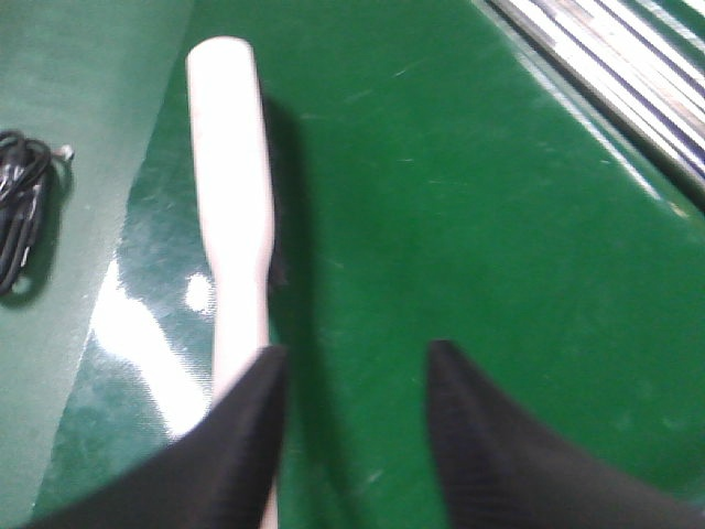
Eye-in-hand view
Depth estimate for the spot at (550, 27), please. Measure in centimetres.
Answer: 39.8 centimetres
